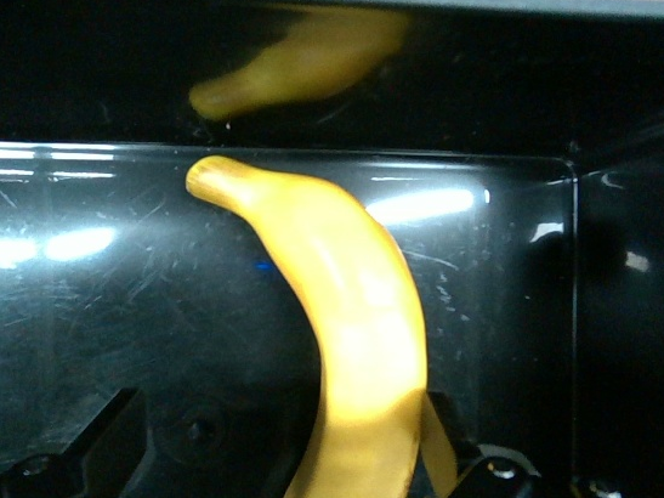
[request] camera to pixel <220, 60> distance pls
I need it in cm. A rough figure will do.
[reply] 11
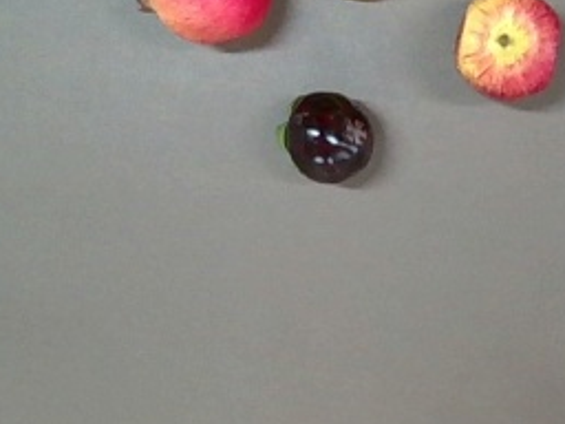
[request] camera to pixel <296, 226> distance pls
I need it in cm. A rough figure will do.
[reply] 63
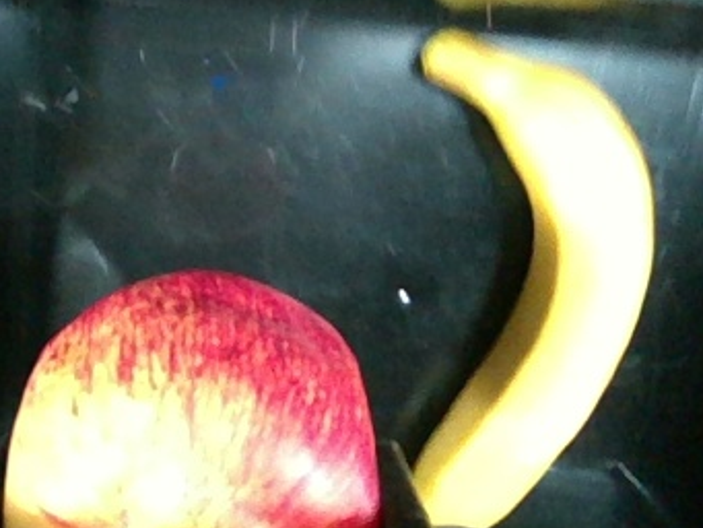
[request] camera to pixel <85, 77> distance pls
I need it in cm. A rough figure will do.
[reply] 28
